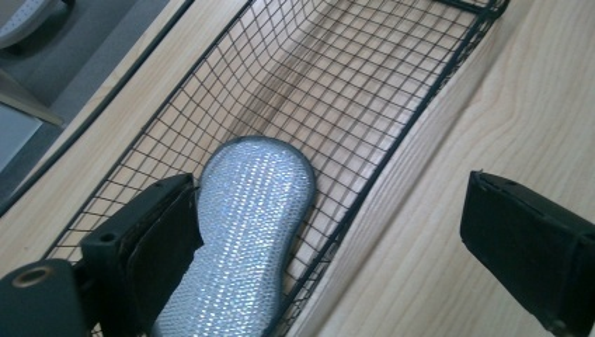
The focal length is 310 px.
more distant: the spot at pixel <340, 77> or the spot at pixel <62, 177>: the spot at pixel <62, 177>
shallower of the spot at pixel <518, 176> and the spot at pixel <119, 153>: the spot at pixel <518, 176>
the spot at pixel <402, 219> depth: 22.0 cm
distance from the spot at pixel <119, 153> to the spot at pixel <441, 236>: 31.0 cm
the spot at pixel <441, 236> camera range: 21.1 cm
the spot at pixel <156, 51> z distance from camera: 34.4 cm
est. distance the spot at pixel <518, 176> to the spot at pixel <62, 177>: 42.3 cm
